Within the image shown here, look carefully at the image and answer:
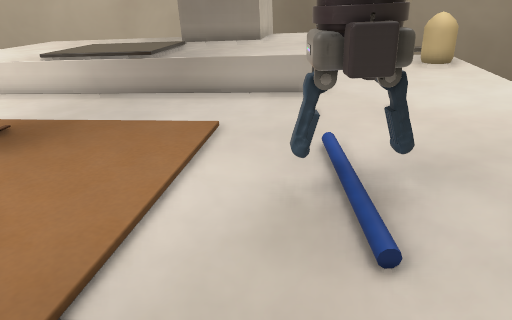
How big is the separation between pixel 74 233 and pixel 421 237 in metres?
0.252

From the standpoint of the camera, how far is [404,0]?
250 millimetres

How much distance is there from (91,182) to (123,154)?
0.228 feet

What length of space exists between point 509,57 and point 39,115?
187.0cm

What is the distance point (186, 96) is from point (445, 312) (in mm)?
590

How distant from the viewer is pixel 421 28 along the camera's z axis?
5.392 ft

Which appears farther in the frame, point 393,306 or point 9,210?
point 9,210

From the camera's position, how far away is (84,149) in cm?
42.8

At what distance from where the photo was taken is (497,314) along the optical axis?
7.54 inches

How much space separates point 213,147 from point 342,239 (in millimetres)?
224

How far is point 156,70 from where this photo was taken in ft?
2.337

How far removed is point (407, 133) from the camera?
299mm

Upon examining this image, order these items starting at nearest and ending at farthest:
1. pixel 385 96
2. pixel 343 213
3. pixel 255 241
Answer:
1. pixel 255 241
2. pixel 343 213
3. pixel 385 96

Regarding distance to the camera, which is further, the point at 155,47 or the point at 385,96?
the point at 155,47

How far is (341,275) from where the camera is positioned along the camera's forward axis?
22.4 centimetres

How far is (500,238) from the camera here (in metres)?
0.250

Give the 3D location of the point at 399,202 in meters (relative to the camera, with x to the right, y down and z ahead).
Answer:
(0.120, 0.036, 0.300)

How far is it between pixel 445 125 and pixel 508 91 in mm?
246

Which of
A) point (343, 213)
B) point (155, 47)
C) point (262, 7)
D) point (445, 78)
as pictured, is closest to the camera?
point (343, 213)

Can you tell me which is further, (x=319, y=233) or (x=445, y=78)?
(x=445, y=78)

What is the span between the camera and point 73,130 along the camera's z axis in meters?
0.499

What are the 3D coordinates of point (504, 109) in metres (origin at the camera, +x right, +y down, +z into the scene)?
(0.362, -0.074, 0.524)

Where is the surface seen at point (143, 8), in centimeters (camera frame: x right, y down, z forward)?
(-57.0, -76.8, 181.9)
